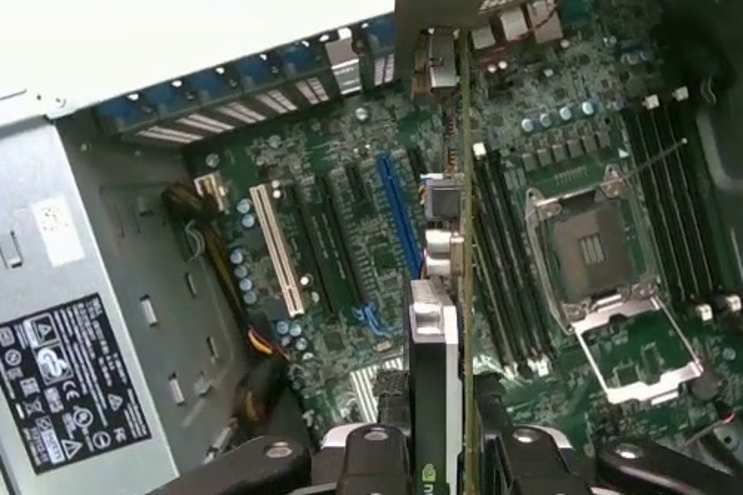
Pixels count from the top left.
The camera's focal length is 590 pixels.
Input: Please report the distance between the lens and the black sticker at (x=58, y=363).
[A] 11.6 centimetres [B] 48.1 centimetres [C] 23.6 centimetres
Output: C
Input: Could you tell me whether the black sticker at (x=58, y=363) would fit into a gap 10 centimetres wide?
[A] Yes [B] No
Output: A
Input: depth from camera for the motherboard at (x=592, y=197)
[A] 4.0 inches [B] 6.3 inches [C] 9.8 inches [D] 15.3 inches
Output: D
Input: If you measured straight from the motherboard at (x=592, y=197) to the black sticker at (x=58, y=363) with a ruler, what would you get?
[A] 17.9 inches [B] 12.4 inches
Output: B
